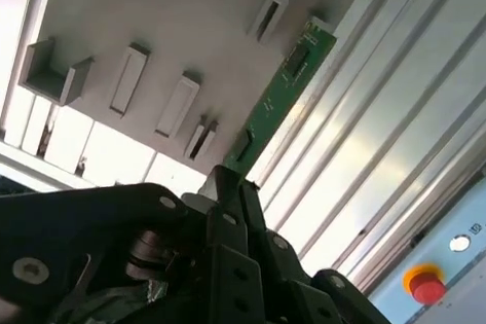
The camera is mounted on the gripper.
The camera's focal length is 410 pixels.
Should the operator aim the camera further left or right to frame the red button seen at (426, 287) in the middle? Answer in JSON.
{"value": "right"}
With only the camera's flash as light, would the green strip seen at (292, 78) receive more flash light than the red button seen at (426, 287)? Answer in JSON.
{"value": "yes"}
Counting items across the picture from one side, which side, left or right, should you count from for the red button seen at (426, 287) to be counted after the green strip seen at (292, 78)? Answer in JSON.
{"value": "left"}
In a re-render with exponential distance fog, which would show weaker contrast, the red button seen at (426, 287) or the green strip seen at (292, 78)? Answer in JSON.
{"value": "the red button"}
